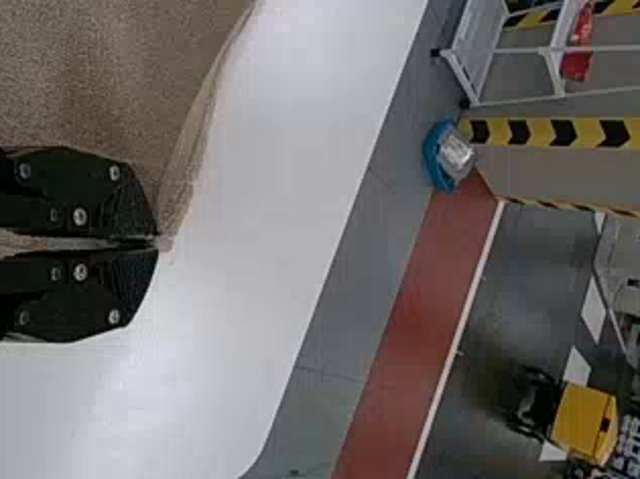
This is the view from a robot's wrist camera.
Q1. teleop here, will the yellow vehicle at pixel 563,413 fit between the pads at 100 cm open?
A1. Yep

